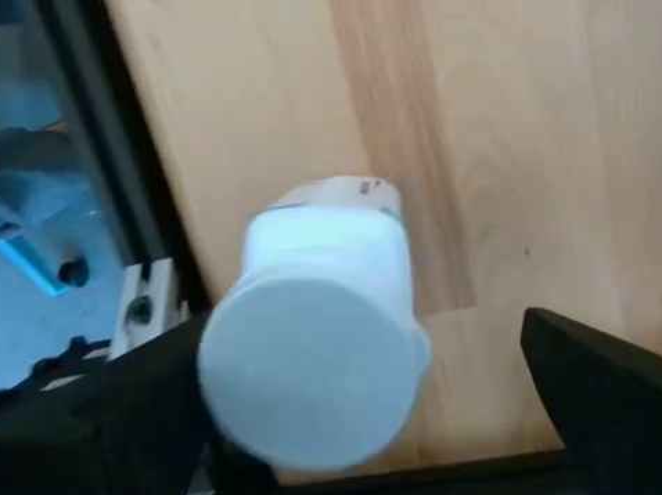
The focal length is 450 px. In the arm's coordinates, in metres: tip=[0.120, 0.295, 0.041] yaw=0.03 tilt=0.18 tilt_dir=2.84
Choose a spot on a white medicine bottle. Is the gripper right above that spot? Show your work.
White medicine bottle: at (316, 332)
Spot straight below the gripper: (388, 325)
Error right in the image ≈ -0.010 m
Error up in the image ≈ 0.015 m
Image right, in the arm's axes = (cos(yaw), sin(yaw)) = (cos(0.03), sin(0.03)) = (1.000, 0.030)
Image up, in the arm's axes = (-sin(yaw), cos(yaw)) = (-0.030, 1.000)
Move = error right * image right + error up * image up = -0.010 * (1.000, 0.030) + 0.015 * (-0.030, 1.000) = (-0.010, 0.015) m
Target = tip + move = (0.120, 0.295) + (-0.010, 0.015) = (0.110, 0.310) m
Distance to move = sqrt((-0.010)^2 + 0.015^2) = 0.018 m
Lined up (within 0.02 m)? 0.018 < 0.02, so yes
